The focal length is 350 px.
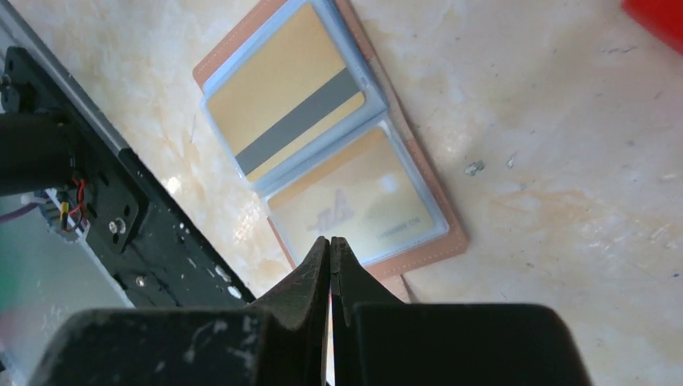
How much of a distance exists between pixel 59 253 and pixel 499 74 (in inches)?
17.08

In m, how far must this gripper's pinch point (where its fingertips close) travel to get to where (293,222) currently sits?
0.062

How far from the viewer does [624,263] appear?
13.6 centimetres

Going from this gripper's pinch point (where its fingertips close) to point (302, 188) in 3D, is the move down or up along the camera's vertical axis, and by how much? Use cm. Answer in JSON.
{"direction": "up", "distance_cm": 2.4}

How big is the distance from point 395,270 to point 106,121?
0.851 ft

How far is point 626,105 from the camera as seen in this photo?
125mm

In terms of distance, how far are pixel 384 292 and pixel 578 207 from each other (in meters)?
0.101

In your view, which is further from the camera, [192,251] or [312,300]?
[192,251]

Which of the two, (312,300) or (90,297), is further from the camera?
(90,297)

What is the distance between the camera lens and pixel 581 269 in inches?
5.67

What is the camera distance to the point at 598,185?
0.134 meters

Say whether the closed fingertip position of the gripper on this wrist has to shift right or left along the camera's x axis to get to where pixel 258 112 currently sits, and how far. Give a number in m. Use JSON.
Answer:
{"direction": "left", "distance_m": 0.041}

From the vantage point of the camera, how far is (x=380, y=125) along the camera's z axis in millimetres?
164

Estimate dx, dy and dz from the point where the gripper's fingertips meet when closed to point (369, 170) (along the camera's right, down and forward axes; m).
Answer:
(0.018, -0.033, 0.024)

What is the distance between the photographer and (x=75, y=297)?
362mm

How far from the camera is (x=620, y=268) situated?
0.451 feet

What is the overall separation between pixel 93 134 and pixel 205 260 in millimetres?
145

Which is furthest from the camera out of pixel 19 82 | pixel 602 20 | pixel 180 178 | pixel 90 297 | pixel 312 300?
pixel 90 297

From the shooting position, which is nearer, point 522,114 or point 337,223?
point 522,114

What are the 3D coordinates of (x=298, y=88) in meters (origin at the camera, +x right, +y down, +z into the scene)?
(-0.022, -0.053, 0.172)

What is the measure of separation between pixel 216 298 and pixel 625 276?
245 millimetres

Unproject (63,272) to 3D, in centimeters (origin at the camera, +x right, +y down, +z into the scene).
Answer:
(-29.4, 8.1, 36.3)

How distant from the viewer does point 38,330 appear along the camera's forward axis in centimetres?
42.8

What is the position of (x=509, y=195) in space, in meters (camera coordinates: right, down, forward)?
(0.073, 0.000, 0.150)

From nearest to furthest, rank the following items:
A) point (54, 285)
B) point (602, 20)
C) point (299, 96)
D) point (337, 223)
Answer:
point (602, 20) → point (299, 96) → point (337, 223) → point (54, 285)

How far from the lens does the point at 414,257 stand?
0.580ft

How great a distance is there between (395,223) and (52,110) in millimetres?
298
